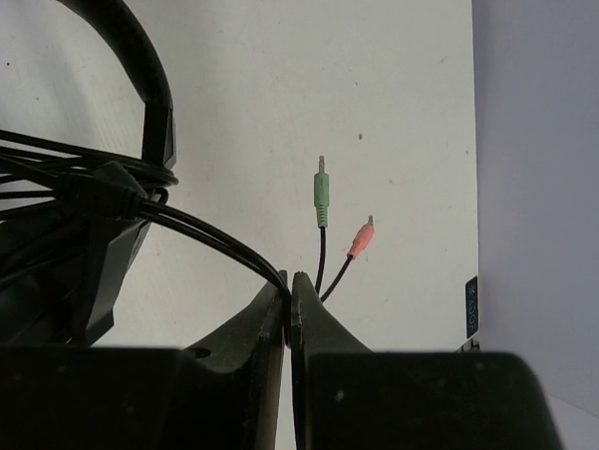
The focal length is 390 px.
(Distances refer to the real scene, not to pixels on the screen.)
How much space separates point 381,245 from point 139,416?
47.1cm

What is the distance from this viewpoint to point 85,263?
0.12 m

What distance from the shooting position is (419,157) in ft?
1.63

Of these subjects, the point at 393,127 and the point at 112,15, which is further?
the point at 393,127

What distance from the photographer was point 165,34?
306 mm

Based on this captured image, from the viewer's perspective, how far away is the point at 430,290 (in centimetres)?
56.5

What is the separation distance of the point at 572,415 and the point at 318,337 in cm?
68.3

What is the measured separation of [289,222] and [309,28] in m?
0.19

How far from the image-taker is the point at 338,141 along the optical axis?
419mm

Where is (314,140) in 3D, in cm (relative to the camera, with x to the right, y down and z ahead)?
(1.5, -8.7, 40.2)

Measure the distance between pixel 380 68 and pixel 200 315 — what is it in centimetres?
32.3

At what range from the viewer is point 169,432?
0.03 meters

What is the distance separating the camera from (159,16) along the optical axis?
301 millimetres

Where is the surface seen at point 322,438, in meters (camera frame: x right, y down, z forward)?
(0.002, 0.017, 0.031)

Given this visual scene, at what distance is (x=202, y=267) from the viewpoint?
358 millimetres

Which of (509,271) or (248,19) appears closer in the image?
(248,19)

